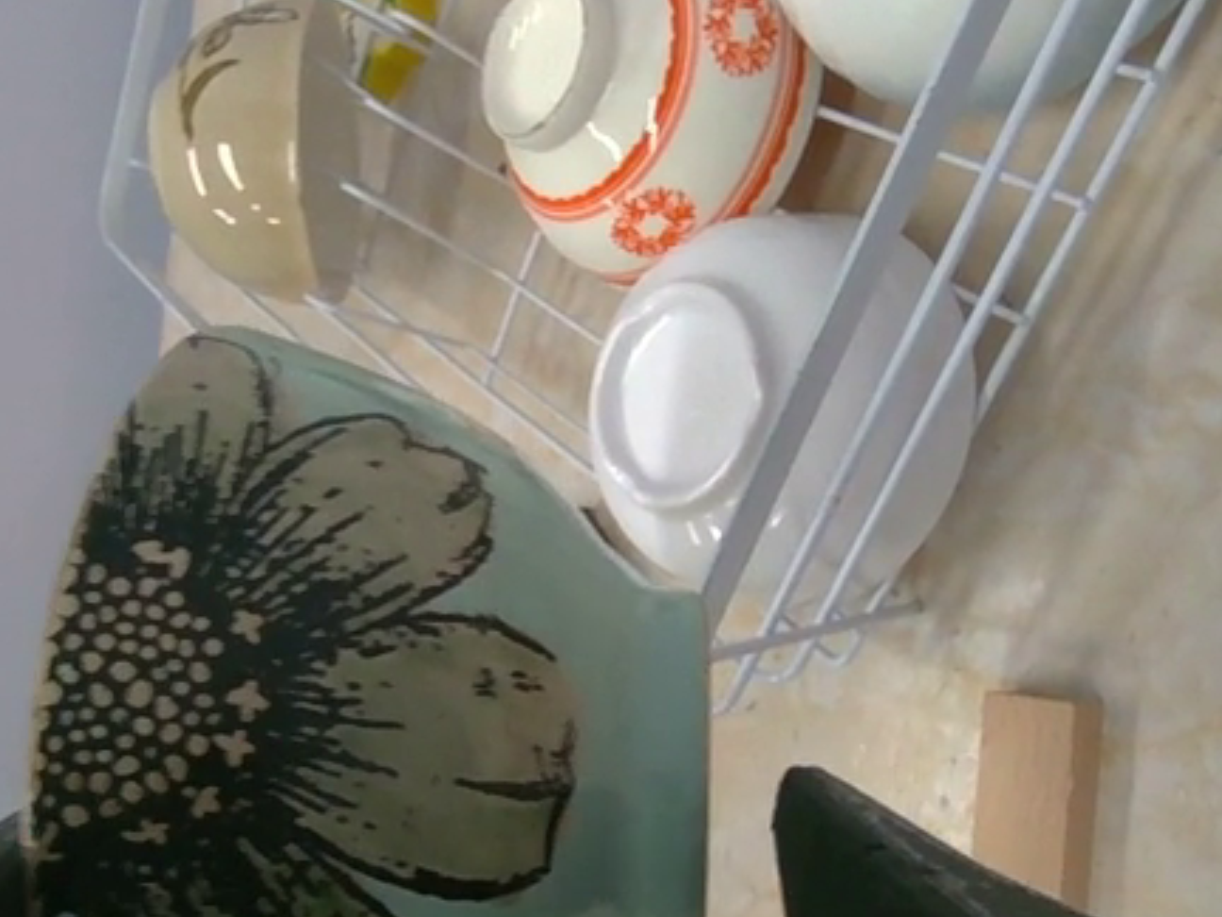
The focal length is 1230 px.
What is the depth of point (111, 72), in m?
0.783
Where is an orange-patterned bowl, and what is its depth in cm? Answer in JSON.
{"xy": [649, 83], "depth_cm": 33.5}
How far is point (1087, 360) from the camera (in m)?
0.310
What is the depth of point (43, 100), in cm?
76.2
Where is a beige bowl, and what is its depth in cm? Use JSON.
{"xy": [258, 106], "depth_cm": 42.4}
